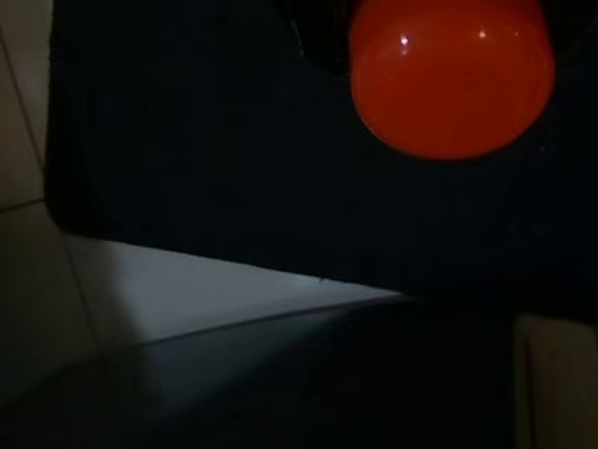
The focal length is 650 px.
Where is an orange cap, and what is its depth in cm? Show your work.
Pixel: (448, 35)
Edges: (357, 0), (538, 0)
Size in the image = 538 - 357 = 181 px
Real size ~ 2.0 cm
Depth = focal length * real size / size in the image = 650 * 2.0 / 181 = 7.2 cm
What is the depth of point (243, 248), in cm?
74.0
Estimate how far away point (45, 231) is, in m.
0.798
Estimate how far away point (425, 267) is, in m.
0.701
